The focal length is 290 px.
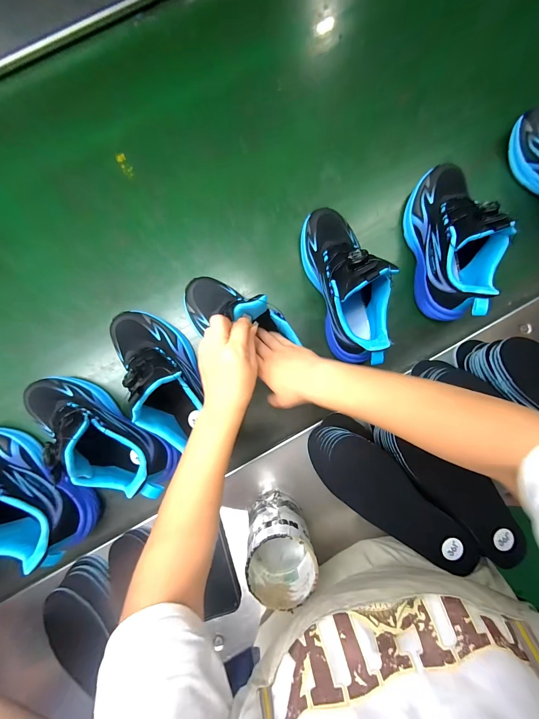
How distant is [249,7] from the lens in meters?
0.540

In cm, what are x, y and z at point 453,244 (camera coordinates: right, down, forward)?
(25.3, -15.8, 39.4)

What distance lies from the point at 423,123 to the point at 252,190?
331mm

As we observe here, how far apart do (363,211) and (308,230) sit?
131 millimetres

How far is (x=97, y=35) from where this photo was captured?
0.534 metres

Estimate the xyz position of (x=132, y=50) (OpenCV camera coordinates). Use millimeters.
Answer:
(-258, -581, 540)

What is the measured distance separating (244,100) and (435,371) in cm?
58.2

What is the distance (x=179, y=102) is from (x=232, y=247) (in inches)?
12.22

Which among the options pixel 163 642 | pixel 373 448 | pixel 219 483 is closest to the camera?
pixel 163 642

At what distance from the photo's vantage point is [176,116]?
0.529 metres

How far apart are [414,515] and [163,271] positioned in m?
0.520

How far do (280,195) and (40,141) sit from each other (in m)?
0.420

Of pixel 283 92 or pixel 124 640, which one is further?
pixel 283 92

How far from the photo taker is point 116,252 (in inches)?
19.03

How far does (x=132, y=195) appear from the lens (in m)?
0.490

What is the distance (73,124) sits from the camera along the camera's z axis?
50.6 centimetres

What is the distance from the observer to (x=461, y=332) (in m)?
0.488

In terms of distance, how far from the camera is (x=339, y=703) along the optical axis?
177mm

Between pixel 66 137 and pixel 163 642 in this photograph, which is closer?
pixel 163 642

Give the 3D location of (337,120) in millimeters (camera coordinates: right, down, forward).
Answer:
(122, -429, 515)

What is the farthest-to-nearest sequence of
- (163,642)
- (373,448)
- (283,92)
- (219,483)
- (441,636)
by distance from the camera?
1. (283,92)
2. (373,448)
3. (219,483)
4. (163,642)
5. (441,636)

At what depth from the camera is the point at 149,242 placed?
48.9cm

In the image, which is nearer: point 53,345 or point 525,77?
point 53,345
